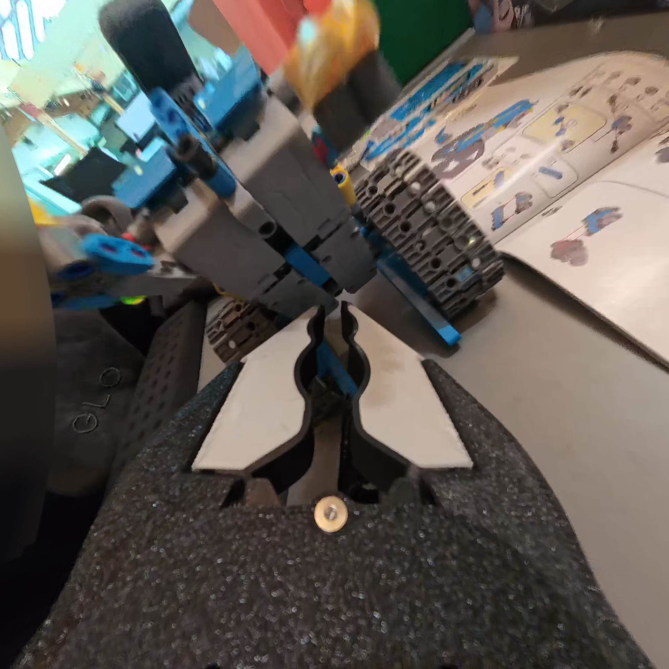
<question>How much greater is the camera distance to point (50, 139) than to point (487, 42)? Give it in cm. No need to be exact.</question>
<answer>436</answer>
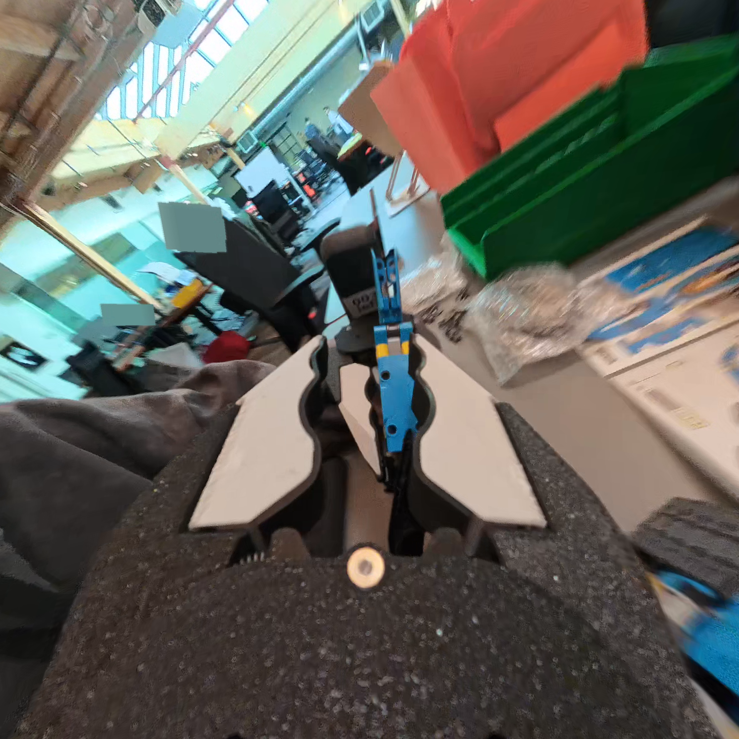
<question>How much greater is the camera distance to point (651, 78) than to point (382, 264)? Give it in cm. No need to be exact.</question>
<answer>19</answer>
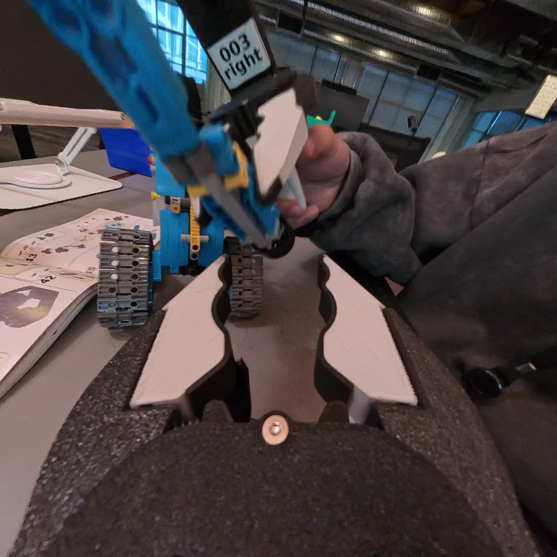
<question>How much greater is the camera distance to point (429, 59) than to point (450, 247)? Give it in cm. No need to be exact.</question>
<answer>417</answer>
